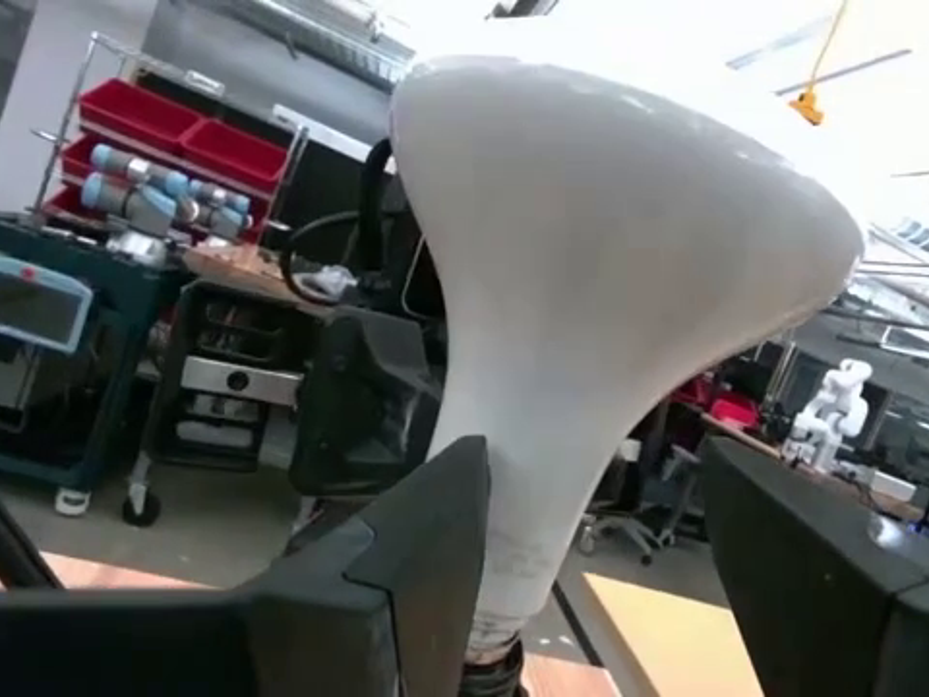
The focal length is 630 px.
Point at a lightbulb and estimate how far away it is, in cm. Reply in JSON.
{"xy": [639, 242], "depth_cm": 9.8}
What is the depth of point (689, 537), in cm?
403.1
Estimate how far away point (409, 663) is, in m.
0.062
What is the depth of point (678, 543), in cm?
402.6
